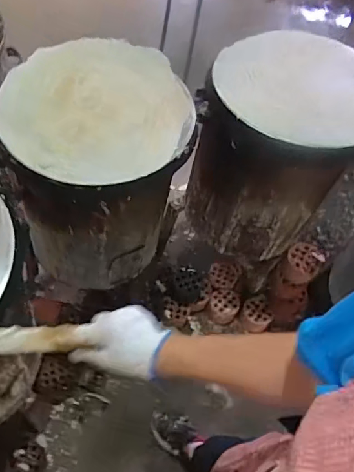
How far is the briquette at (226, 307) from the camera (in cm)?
144.1
